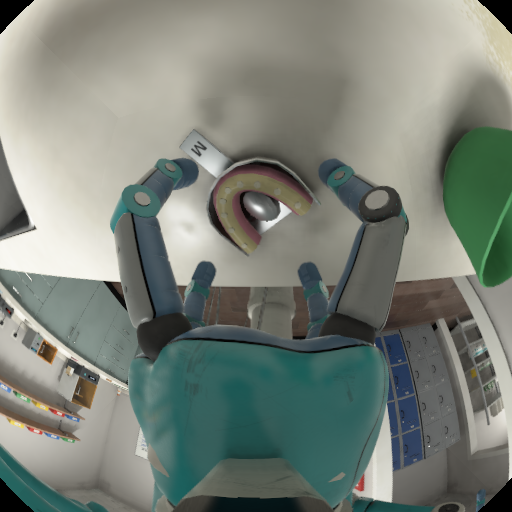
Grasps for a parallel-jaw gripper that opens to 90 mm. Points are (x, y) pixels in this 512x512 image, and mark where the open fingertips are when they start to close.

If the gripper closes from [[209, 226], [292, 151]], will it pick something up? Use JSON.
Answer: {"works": true}

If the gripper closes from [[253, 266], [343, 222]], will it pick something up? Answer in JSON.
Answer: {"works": false, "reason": "misses"}

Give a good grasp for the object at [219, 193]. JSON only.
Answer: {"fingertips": [[215, 232], [301, 159]]}

